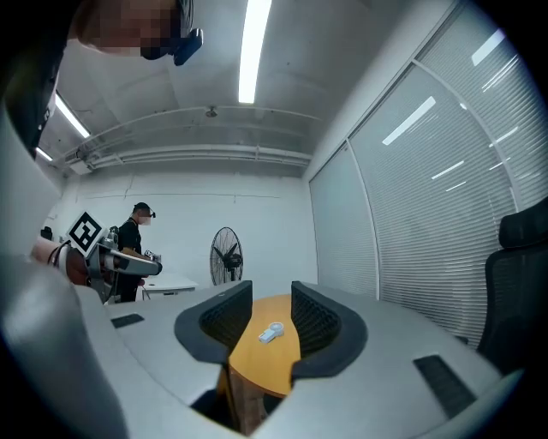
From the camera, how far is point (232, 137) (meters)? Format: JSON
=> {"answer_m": 2.52}
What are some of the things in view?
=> A fan, an office chair, a round wooden surface with a small pale object on it, people wearing headgear, ceiling lights and windows with blinds.
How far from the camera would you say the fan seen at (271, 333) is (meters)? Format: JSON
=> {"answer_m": 0.47}
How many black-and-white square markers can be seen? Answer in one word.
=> One
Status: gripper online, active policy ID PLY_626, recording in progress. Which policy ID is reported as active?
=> PLY_626
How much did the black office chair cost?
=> The photo can't show that.
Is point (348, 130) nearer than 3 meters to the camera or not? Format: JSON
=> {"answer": true}
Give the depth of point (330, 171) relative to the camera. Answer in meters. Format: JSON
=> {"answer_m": 1.74}
